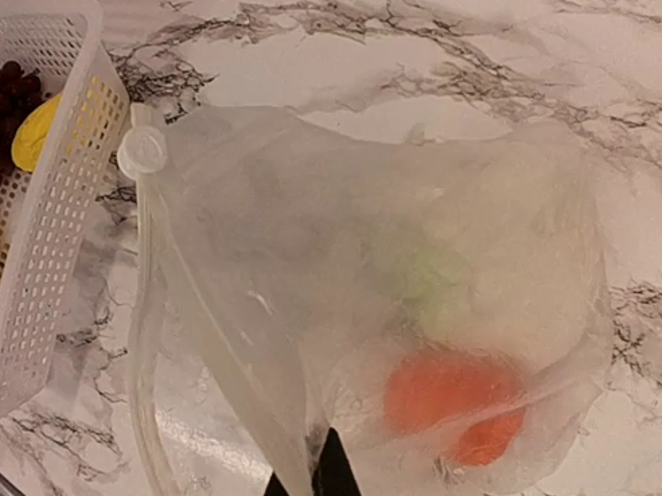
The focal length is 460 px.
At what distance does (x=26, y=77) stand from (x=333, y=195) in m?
0.321

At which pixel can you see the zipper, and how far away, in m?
[141,304], 0.329 m

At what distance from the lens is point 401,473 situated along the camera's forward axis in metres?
0.281

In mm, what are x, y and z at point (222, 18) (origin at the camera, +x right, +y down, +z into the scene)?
(-90, -195, 353)

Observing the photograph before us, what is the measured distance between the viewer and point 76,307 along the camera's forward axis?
13.60 inches

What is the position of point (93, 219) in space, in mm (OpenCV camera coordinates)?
(-198, -22, 352)

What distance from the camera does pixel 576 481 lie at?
261 mm

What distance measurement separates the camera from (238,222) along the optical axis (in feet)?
1.076

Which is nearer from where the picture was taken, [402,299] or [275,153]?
[402,299]

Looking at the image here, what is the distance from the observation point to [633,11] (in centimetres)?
28.8

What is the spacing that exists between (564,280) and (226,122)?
0.871ft

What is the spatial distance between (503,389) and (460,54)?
23.4 centimetres

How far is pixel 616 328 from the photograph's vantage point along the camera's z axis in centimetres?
27.0

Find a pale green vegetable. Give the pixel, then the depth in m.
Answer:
(423, 269), 0.294 m

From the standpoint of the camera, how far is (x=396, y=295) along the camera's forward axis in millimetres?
296

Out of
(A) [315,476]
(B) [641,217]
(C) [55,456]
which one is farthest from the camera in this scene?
(C) [55,456]

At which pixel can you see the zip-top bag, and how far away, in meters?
[416, 303], 0.291 meters

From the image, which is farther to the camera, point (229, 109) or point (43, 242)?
point (229, 109)

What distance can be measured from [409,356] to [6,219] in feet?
1.247

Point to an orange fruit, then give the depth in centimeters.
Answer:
[456, 403], 27.7 centimeters

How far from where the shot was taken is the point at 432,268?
29.3 cm
